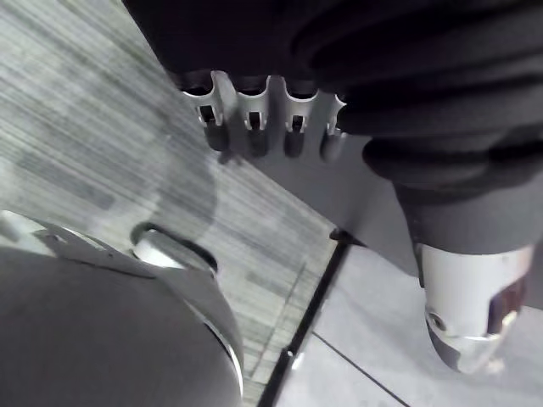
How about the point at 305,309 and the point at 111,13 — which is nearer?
the point at 111,13

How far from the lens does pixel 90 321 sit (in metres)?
0.131

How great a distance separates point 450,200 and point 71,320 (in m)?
0.167

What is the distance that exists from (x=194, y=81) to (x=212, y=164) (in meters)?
0.516

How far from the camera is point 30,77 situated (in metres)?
0.451

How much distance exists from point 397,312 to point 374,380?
0.445ft

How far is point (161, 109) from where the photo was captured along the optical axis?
54.5 centimetres

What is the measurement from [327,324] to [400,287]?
211 mm

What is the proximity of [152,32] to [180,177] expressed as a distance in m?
0.529

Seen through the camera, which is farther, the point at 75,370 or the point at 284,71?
the point at 75,370

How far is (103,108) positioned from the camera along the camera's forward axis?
500 mm

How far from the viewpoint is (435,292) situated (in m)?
0.101

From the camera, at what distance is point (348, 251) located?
707 millimetres

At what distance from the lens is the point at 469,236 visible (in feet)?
0.248

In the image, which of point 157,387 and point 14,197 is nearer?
point 157,387

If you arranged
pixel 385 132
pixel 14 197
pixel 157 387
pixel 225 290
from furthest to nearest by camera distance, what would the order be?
pixel 225 290 > pixel 14 197 > pixel 157 387 > pixel 385 132

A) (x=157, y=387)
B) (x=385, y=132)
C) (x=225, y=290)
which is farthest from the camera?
(x=225, y=290)

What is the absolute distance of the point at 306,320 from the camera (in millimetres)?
702

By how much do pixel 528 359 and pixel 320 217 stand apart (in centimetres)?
48.3

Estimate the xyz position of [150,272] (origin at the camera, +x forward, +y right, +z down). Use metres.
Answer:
(0.216, -0.107, 0.051)

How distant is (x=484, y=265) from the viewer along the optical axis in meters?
0.084

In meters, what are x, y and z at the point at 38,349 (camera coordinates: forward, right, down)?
(0.103, -0.097, 0.056)

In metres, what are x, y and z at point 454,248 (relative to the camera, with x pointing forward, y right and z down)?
(0.082, 0.056, 0.012)
